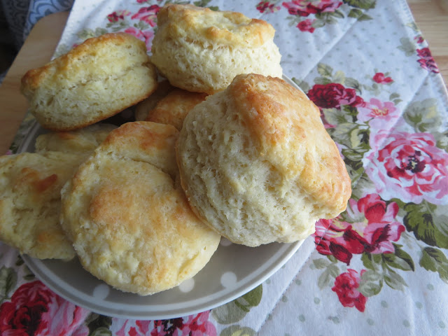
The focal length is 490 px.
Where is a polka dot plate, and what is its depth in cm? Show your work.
Pixel: (174, 300)
Edges: (31, 271), (273, 273)
Apparent span = sqrt((273 - 31)^2 + (273 - 271)^2) = 242 px
Real span ≈ 15.0 cm
Depth = focal length * real span / apparent span = 490 * 15.0 / 242 = 30.4 cm
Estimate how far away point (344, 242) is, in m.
0.382
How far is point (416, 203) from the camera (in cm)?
40.4
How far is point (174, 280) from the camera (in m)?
0.293
